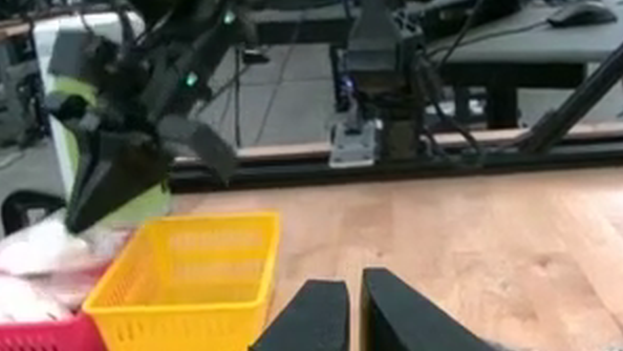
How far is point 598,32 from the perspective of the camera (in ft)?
3.887

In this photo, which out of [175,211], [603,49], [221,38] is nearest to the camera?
[221,38]

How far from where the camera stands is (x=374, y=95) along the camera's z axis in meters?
0.758

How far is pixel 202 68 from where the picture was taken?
0.503 m

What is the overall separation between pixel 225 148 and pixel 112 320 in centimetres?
13.6

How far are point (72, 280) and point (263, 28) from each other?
0.959 metres

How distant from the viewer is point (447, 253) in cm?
57.4

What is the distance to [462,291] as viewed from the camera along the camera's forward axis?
0.512 m

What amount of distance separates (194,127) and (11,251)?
170 mm

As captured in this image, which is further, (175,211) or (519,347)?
(175,211)

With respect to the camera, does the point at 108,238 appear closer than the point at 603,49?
Yes

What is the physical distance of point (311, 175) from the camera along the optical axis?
2.550 ft

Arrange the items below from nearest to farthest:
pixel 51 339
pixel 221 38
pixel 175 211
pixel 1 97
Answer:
pixel 51 339
pixel 221 38
pixel 175 211
pixel 1 97

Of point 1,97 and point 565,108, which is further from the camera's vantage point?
point 1,97

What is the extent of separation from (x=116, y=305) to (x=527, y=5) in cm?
136.9

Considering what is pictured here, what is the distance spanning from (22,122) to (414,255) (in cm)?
469.6

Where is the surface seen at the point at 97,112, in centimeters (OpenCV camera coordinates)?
(-15.4, -4.5, 48.2)

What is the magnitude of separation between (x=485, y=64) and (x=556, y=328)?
2.457ft

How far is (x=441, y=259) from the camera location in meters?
0.566

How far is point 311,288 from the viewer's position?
0.097 m

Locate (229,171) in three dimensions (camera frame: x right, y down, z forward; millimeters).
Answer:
(-58, -3, 478)

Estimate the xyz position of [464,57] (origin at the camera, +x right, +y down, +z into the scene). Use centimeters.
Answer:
(25.7, -19.8, 115.6)

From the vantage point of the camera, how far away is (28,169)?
423.9 cm
